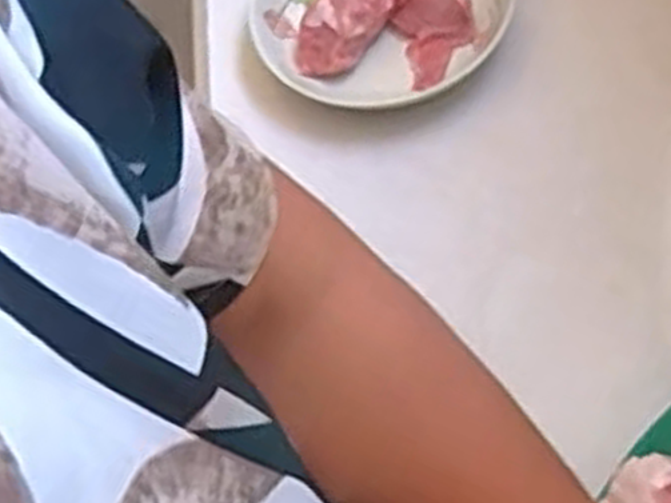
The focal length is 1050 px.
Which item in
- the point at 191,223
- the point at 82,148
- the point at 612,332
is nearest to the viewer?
the point at 82,148

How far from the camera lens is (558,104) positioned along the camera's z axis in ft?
2.21

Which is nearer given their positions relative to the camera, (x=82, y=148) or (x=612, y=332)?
(x=82, y=148)

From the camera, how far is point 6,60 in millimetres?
238

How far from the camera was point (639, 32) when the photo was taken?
692 mm

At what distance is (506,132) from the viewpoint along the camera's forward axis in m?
0.67

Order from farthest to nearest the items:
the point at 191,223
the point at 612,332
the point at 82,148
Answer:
the point at 612,332
the point at 191,223
the point at 82,148

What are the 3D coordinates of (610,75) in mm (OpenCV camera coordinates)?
(184, -118, 679)

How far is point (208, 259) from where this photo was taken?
0.31 m

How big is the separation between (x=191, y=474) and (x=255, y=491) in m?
0.03

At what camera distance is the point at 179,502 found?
0.27 m

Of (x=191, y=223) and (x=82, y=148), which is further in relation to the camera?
(x=191, y=223)

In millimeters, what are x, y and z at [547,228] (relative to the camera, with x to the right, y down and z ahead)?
(134, -14, 651)

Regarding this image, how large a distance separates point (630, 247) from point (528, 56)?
15.0cm

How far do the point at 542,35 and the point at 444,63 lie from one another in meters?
0.07

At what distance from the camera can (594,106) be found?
671mm

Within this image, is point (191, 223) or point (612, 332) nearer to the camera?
point (191, 223)

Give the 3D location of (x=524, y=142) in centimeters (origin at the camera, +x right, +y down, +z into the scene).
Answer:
(12.3, -7.1, 67.0)

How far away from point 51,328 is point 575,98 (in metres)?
0.50

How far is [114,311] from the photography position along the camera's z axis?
252mm

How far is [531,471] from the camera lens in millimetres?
373

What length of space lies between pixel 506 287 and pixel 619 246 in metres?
0.07
